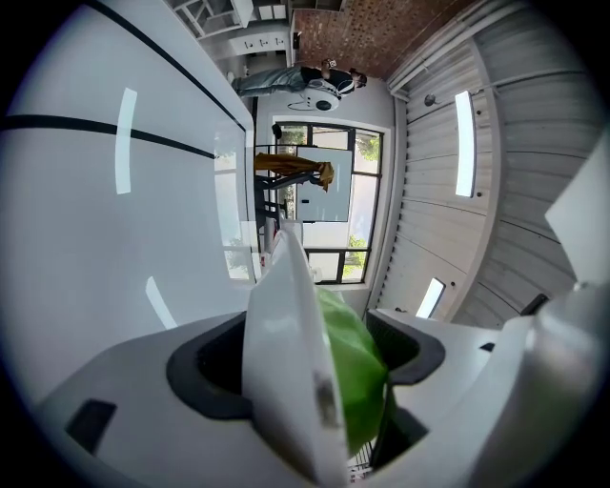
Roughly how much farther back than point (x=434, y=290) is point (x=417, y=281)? 2.2 feet.
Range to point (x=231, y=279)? 0.7 feet.
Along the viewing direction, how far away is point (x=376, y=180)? 8.8 feet.
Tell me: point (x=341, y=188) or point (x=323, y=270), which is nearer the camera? Point (x=341, y=188).
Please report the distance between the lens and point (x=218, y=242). 0.6 feet.
